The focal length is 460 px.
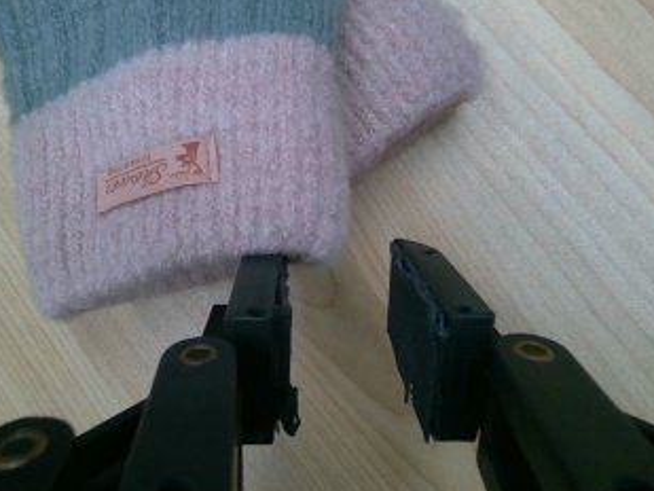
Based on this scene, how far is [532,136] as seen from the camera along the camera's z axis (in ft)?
0.426

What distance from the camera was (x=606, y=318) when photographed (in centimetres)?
12.8

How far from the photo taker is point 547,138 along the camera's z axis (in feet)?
0.425

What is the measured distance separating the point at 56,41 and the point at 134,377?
0.316 ft

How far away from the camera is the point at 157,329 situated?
0.132 m

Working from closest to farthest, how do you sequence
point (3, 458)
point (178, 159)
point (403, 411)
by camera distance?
point (3, 458) < point (178, 159) < point (403, 411)

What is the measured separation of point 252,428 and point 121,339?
0.246 ft

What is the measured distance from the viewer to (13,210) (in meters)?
0.135

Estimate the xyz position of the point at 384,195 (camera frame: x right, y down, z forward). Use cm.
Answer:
(1.6, -1.4, 13.1)

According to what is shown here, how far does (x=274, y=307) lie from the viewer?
7.6 centimetres

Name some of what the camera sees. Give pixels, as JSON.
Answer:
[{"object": "pink cuff", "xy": [168, 183]}]

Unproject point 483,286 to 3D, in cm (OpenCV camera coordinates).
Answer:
(4.3, 1.1, 12.9)

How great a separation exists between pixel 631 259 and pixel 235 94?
0.113 meters

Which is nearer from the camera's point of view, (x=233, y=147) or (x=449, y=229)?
(x=233, y=147)

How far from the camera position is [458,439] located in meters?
0.078

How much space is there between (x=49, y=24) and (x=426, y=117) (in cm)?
10.5

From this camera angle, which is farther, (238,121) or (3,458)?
(238,121)

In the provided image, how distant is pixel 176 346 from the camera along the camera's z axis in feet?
0.231
